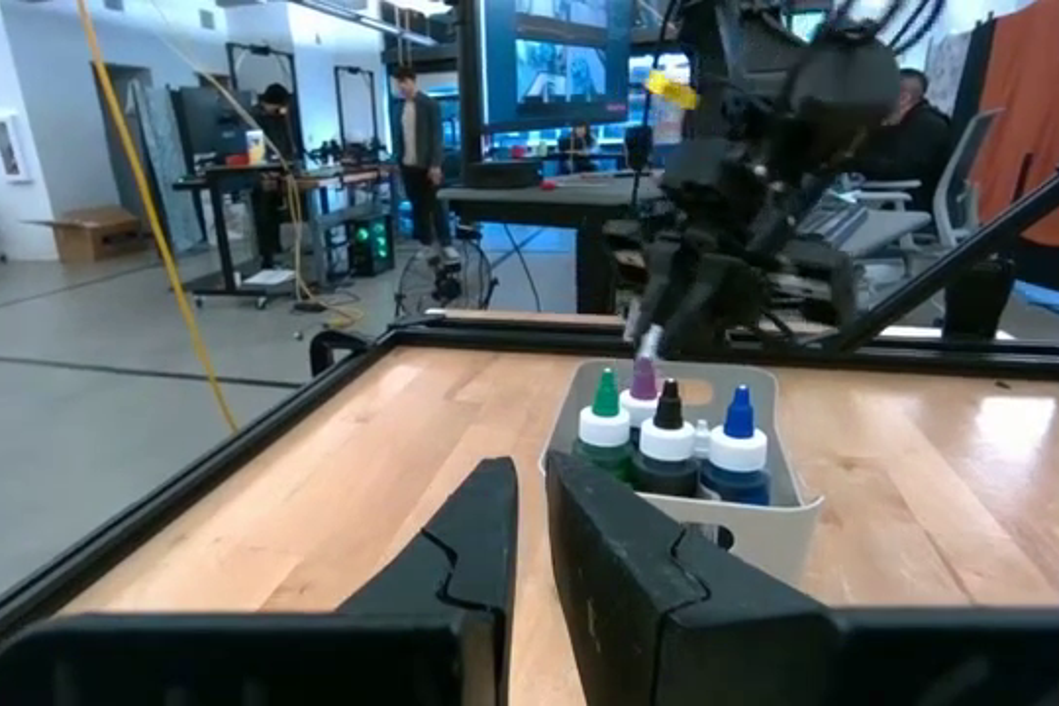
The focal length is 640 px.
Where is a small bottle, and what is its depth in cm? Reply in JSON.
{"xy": [732, 473], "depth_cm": 31.9}
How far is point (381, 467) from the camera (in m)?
0.52
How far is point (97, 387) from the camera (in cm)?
313.2
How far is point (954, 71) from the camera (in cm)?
320.9
